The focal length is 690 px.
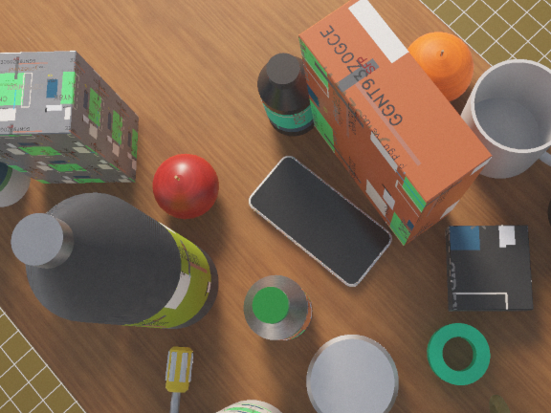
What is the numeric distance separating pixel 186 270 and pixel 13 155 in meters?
0.199

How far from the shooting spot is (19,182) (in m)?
0.718

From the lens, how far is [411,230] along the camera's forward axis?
1.922 ft

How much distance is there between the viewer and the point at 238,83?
2.414 feet

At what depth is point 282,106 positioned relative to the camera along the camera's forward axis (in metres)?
0.637

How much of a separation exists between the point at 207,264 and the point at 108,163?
0.432 feet

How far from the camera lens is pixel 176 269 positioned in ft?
1.743

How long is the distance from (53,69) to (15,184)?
18.5 centimetres

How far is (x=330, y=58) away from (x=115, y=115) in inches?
10.18

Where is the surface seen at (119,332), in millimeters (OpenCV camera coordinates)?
(-155, 125, 698)

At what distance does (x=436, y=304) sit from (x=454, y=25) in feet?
3.055

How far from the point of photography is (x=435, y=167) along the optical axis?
472 millimetres

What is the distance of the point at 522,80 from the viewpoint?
0.644 metres

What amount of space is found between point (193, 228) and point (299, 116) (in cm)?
16.1

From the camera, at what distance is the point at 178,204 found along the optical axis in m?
0.662

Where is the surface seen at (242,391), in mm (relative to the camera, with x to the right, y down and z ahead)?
(-32, 179, 673)

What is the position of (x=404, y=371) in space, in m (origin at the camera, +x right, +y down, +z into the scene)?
(0.124, 0.159, 0.660)

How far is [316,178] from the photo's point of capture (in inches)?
27.48
